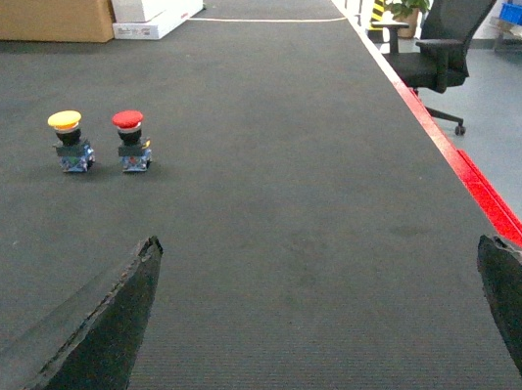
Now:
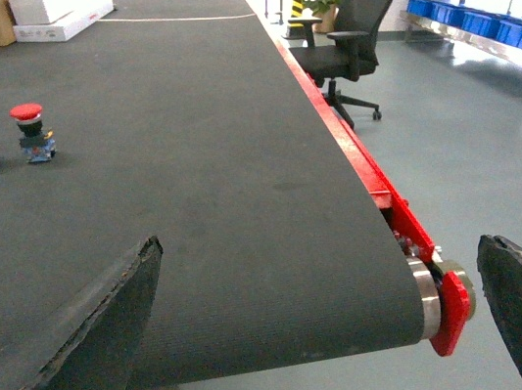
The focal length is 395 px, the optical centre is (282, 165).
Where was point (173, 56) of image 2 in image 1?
[264, 60]
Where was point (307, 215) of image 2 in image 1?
[435, 272]
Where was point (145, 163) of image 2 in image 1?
[243, 184]
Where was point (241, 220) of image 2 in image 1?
[356, 270]
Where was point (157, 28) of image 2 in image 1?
[246, 30]
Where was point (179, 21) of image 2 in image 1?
[268, 22]
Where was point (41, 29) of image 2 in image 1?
[137, 27]
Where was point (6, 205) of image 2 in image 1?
[103, 221]
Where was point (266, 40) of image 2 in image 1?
[361, 48]
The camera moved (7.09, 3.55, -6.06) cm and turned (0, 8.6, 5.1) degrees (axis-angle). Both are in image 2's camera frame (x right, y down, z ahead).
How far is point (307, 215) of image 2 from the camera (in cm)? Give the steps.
Same point in image 1: (435, 272)
Lens distortion: small
Corrected for the turn = (435, 272) rotated by (0, -8.6, -5.1) degrees = (378, 256)
Parallax in x = 378 − 307 = 71 px
Pixels from centre = 378 − 282 = 96 px
Depth = (focal length × move right − pixels from centre × move ahead) ÷ parallax = (395 × 7.09 − 96 × (-6.06)) ÷ 71 = (2800.55 − (-581.76)) ÷ 71 = 3382.31 ÷ 71 = 47.6 cm
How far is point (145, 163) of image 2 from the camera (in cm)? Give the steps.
Same point in image 1: (243, 184)
Lens distortion: small
Corrected for the turn = (243, 184) rotated by (0, -8.6, -5.1) degrees = (184, 191)
Parallax in x = 184 − 145 = 39 px
Pixels from centre = 184 − 282 = -98 px
Depth = (focal length × move right − pixels from centre × move ahead) ÷ parallax = (395 × 7.09 − (-98) × (-6.06)) ÷ 39 = (2800.55 − 593.88) ÷ 39 = 2206.67 ÷ 39 = 56.6 cm
